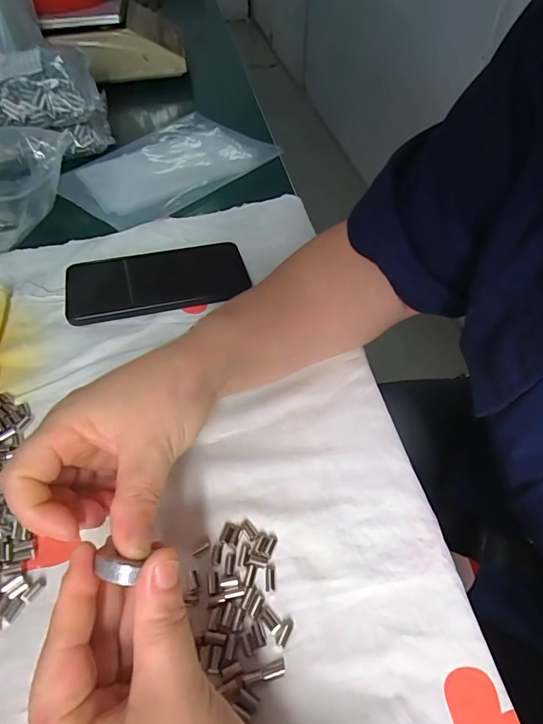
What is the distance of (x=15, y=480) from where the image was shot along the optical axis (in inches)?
7.06

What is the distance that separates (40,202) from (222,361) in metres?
0.277

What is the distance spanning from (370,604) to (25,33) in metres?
0.842

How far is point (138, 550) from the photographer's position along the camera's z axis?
0.565ft

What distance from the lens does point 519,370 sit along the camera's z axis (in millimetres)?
227

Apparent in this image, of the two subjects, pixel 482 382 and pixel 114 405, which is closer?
pixel 114 405

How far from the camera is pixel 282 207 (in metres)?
0.488

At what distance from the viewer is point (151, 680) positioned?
0.477 ft

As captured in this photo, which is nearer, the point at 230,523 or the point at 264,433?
the point at 230,523

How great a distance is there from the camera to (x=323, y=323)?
11.28 inches

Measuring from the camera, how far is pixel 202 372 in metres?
0.216

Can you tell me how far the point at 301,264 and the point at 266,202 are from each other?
22.7 centimetres

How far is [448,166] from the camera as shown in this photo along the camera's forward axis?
242 mm

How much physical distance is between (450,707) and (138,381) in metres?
0.215

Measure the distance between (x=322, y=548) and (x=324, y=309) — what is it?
5.94 inches

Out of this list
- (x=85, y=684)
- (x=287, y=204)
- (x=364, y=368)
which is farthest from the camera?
(x=287, y=204)

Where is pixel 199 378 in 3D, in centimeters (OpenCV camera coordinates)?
(-3.7, 0.9, 21.4)

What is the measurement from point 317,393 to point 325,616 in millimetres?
144

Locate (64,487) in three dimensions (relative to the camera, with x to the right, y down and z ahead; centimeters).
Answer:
(-10.7, 6.5, 21.3)

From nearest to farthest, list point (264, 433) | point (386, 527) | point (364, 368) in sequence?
point (386, 527)
point (264, 433)
point (364, 368)

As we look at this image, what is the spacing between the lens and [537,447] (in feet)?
0.742

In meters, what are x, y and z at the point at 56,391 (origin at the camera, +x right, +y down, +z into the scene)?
(-0.165, 0.023, 0.316)

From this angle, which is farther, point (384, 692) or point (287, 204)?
point (287, 204)
